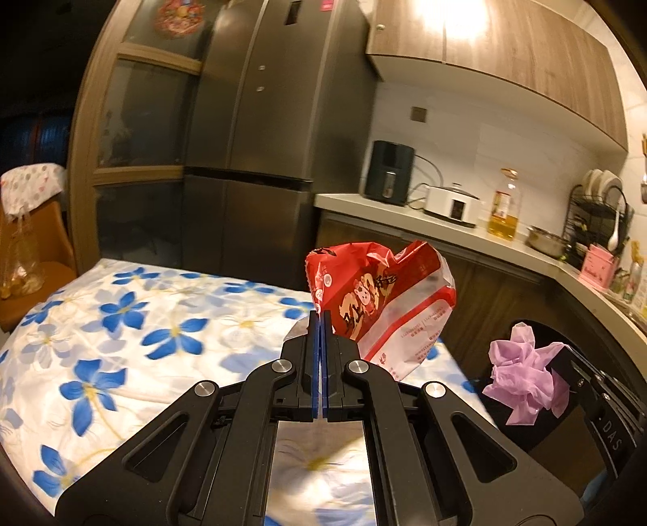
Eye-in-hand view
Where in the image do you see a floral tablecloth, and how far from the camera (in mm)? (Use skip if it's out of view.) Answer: (121,324), 265 mm
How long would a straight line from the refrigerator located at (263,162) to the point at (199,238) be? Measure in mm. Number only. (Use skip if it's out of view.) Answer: 525
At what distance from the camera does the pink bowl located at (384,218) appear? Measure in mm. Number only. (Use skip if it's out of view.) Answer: skip
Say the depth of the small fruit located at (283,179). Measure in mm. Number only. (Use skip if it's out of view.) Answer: skip
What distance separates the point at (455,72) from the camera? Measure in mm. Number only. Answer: 772
